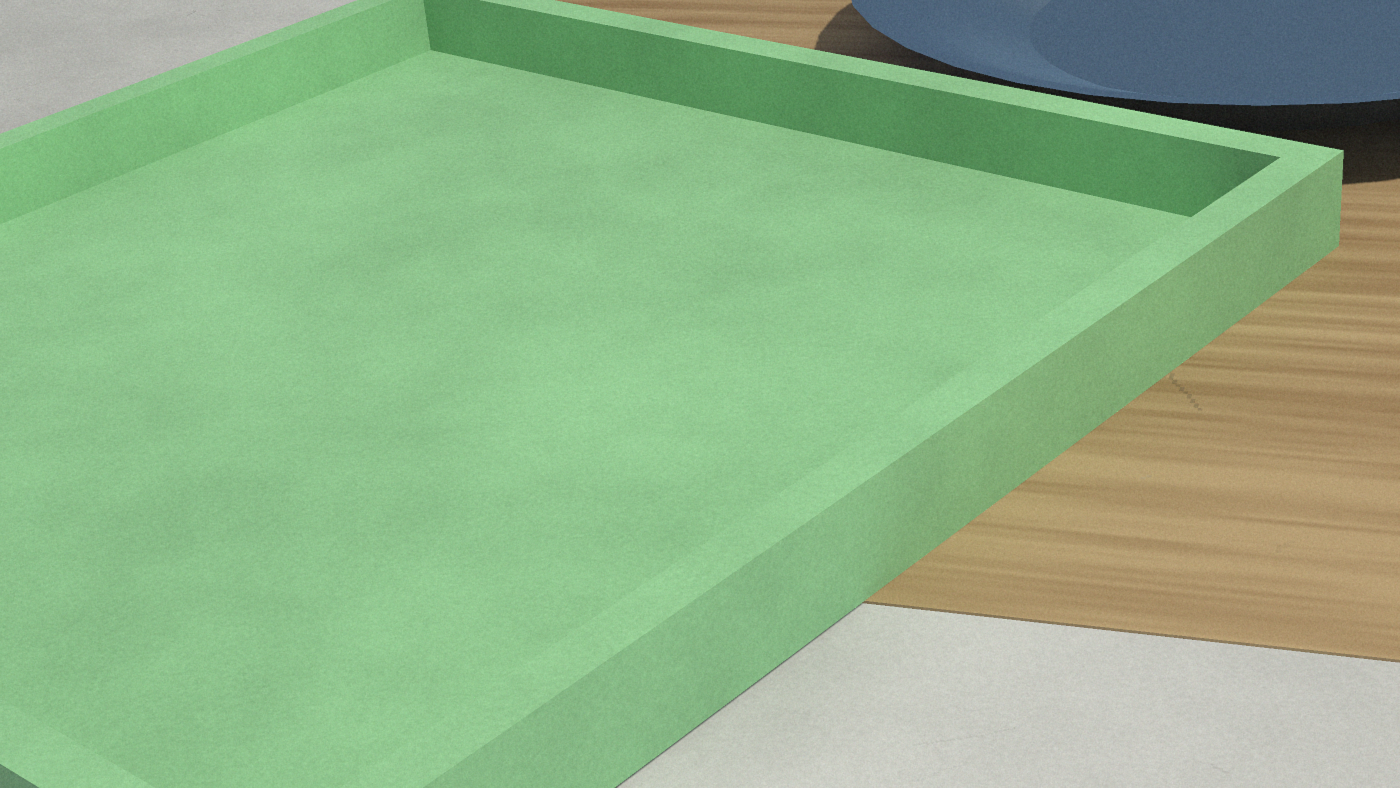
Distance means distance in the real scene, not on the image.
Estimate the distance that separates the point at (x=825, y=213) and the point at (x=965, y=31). Approximately 3.2 in
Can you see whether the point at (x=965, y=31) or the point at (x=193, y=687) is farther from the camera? The point at (x=965, y=31)
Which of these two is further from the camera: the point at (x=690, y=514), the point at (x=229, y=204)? The point at (x=229, y=204)
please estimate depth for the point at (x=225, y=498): Approximately 13.2 in
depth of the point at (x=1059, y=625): Approximately 11.5 in
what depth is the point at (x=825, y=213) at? Approximately 16.2 in
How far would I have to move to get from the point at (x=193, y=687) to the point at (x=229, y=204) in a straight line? Approximately 6.7 in
